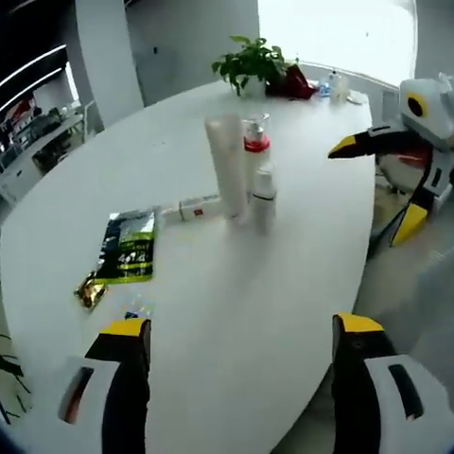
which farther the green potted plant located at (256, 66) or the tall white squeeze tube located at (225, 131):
the green potted plant
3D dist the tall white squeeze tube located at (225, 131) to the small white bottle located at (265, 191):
8.9 centimeters
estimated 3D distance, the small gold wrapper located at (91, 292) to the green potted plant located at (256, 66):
100.5 centimeters
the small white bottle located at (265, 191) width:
3.1 centimeters
